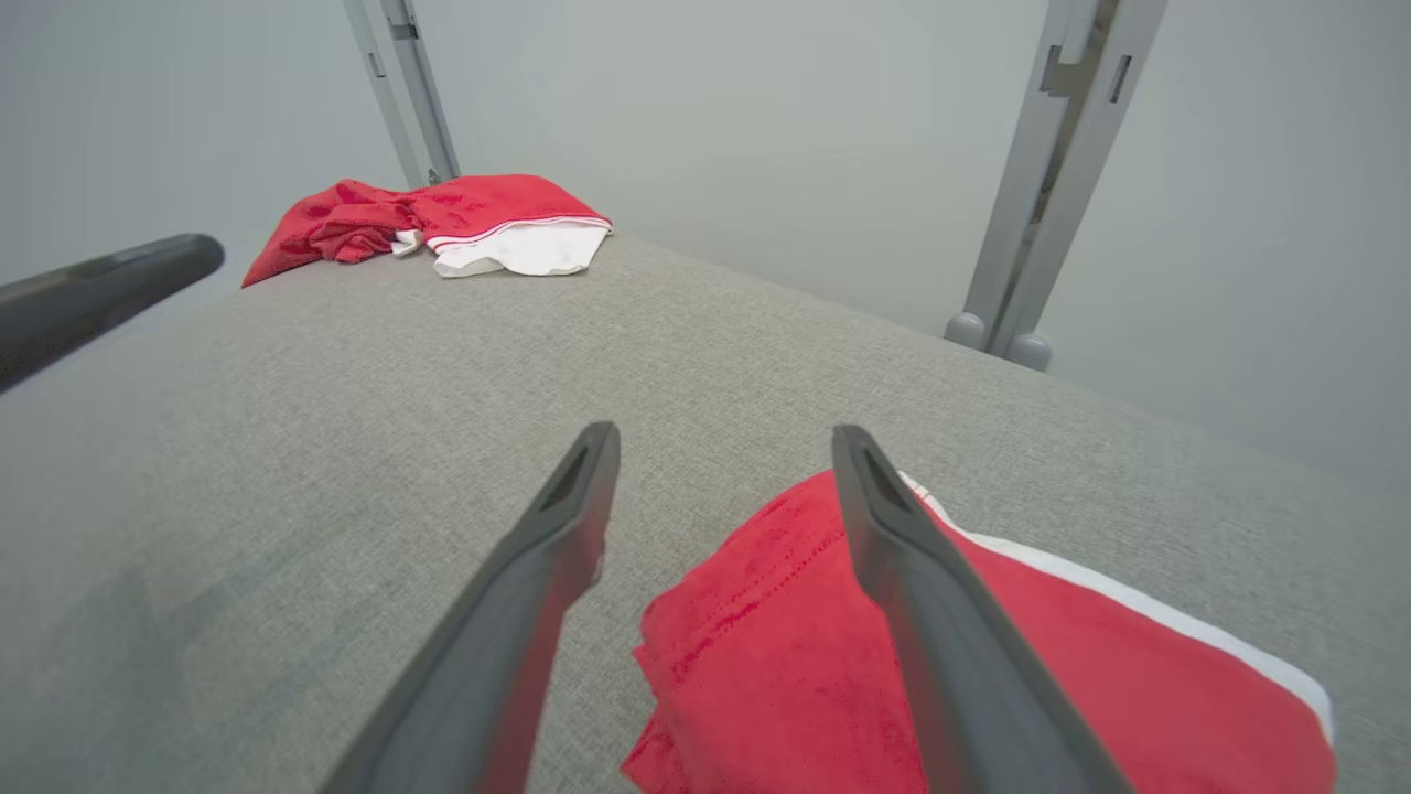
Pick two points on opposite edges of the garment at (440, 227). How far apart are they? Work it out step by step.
Actual size ≈ 31.4 cm
Edge pixels: (273, 234), (609, 221)
Size in the image = √((609 - 273)² + (234 - 221)²) = 336 px
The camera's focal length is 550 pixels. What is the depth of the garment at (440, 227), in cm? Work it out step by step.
Depth = focal length × actual size / size in the image = 550 × 31.4 / 336 = 51.4 cm
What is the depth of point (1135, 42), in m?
0.411
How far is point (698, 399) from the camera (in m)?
0.293
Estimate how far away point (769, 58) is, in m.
0.595
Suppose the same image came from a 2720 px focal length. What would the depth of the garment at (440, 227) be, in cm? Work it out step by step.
Depth = focal length × actual size / size in the image = 2720 × 31.4 / 336 = 254.2 cm
